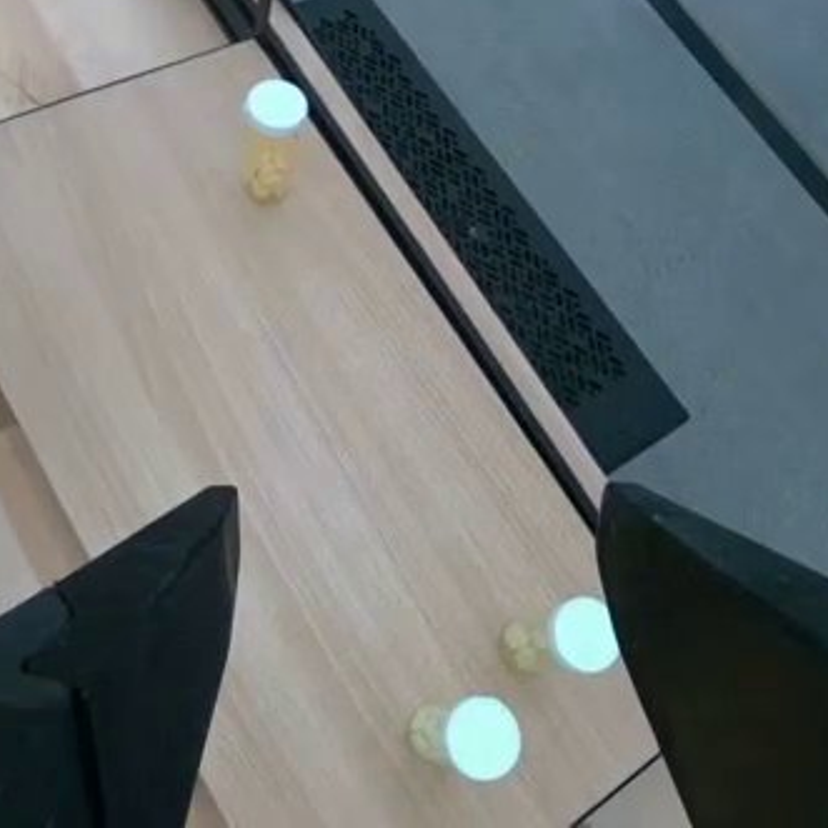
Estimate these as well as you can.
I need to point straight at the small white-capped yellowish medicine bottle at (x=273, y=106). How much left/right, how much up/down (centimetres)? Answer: 4.4 left, 4.4 up
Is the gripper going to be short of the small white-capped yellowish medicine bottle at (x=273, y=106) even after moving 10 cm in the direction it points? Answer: yes
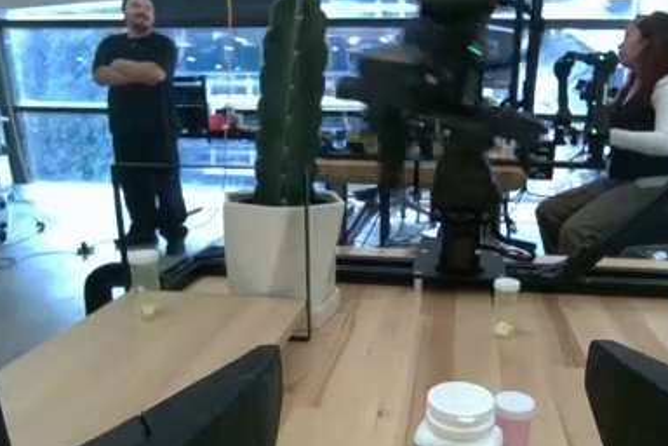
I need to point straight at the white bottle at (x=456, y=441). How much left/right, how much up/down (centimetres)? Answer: 3.1 right, 14.2 down
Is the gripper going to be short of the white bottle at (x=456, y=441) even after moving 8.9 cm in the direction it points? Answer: yes
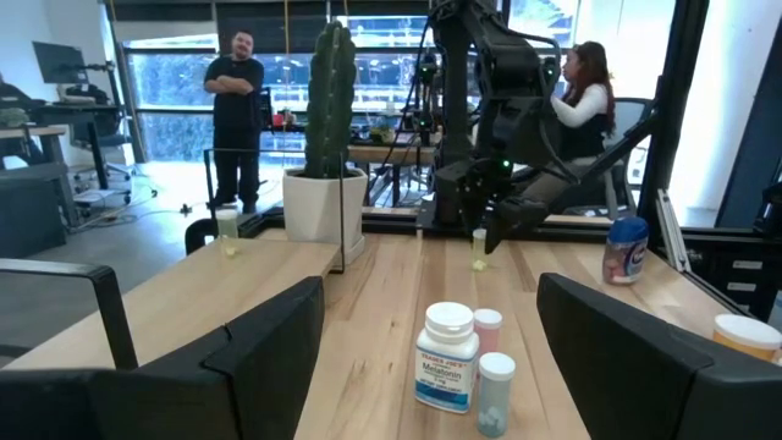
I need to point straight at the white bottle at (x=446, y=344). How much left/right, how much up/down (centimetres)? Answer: 3.1 right, 14.2 down
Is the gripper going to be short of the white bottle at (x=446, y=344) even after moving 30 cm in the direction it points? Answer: no
